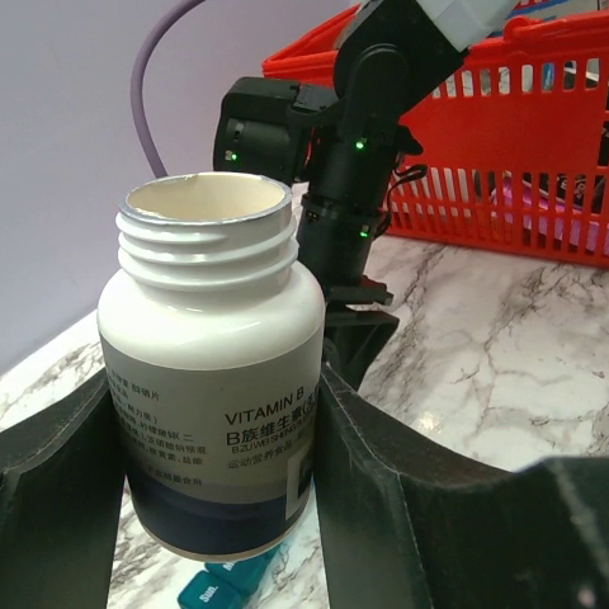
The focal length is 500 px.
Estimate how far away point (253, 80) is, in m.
0.351
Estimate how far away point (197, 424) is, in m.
0.098
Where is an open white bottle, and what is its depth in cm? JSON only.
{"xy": [211, 319], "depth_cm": 9.2}
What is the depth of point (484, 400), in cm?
41.6
